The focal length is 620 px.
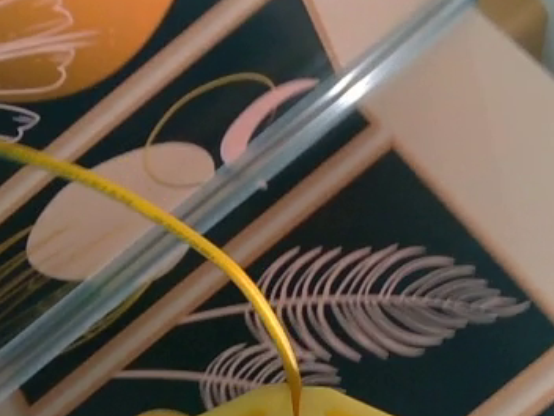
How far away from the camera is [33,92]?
1.799ft

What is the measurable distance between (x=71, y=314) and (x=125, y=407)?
5.76 inches

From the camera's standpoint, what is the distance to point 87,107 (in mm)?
602

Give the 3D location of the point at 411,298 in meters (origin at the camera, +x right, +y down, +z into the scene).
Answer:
(0.163, 0.109, 0.756)

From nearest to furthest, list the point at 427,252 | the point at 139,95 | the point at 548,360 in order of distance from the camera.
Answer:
the point at 139,95
the point at 548,360
the point at 427,252

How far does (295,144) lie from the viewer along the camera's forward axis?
0.837m

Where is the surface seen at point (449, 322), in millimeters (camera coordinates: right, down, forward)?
(204, 135, 736)

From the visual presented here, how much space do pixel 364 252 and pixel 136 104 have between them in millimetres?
337

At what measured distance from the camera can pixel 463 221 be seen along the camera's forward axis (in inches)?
29.94

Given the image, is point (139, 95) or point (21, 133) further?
point (139, 95)

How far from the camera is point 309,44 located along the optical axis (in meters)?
0.740

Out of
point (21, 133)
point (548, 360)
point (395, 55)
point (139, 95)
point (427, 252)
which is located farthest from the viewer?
point (395, 55)

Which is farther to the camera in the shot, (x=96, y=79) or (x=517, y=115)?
(x=517, y=115)

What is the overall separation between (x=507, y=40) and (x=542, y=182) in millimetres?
198

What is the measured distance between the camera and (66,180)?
669 millimetres

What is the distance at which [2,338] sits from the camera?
2.755ft

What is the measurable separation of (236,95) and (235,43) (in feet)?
0.276

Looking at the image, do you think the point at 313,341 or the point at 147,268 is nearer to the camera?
the point at 313,341

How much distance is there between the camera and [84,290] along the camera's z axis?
857 mm

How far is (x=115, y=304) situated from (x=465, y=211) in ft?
1.588

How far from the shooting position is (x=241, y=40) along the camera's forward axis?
0.660 m

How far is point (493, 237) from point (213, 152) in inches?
14.20

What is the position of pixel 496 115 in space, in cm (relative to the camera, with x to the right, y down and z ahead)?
(27.9, -11.7, 78.2)
